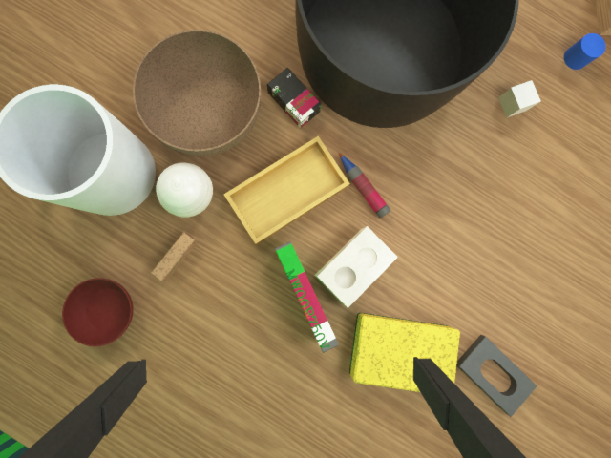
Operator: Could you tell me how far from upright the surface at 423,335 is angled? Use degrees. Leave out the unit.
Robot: 90
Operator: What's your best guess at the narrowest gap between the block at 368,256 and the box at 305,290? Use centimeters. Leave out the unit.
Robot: 1.0
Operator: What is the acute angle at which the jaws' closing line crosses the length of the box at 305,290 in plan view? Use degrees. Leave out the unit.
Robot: 65
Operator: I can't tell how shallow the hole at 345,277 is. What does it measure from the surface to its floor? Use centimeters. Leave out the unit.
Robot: 0.8
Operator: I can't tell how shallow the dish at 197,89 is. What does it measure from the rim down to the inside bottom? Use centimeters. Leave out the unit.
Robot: 4.7
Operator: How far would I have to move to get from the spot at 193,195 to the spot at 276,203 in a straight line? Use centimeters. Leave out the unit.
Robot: 9.3
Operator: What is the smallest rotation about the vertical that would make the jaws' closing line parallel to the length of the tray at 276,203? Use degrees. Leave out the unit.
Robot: 33
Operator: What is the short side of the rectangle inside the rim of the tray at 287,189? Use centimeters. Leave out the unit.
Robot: 5.5
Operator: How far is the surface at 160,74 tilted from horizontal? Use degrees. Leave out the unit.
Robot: 67
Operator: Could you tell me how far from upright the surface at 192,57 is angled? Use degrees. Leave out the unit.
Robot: 27
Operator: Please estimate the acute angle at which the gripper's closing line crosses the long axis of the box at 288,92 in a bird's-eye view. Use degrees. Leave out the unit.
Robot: 48
